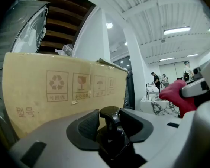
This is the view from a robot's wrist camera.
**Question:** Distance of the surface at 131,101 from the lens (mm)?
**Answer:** 1215 mm

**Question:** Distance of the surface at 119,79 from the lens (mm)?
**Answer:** 270 mm

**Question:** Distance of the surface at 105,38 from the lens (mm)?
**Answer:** 581 mm

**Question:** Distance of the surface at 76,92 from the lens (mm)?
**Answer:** 137 mm

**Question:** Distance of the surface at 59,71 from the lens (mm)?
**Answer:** 107 mm

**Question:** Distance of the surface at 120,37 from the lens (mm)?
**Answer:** 2751 mm

